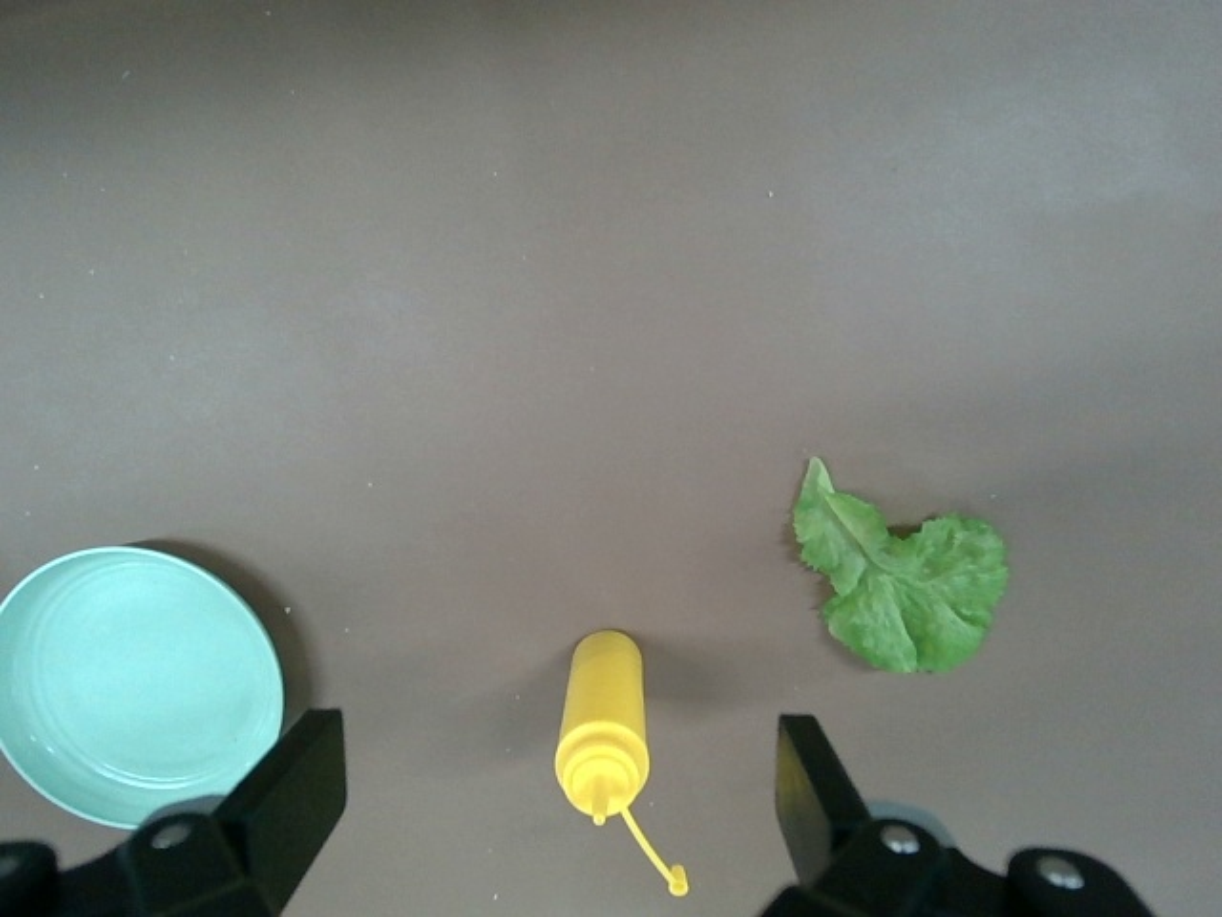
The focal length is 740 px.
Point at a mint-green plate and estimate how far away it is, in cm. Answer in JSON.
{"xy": [142, 688], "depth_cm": 50.8}
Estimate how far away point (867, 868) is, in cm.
9.8
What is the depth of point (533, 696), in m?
0.511
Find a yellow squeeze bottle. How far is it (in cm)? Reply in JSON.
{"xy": [600, 753], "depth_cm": 36.1}
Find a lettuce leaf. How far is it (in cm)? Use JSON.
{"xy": [913, 602], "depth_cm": 48.9}
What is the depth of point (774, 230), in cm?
46.5
